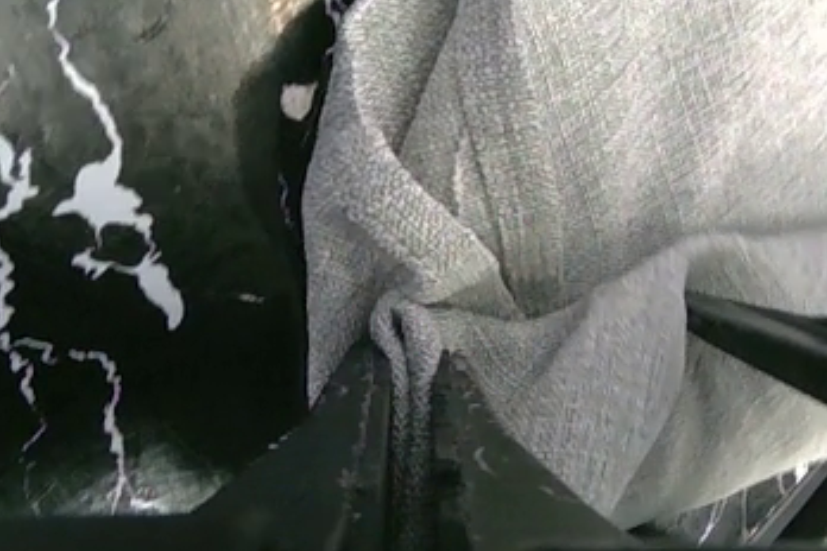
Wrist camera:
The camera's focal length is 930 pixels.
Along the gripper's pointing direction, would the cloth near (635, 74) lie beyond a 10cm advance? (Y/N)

N

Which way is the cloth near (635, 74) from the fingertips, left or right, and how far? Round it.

right 4cm

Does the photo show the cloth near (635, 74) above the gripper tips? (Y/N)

Y

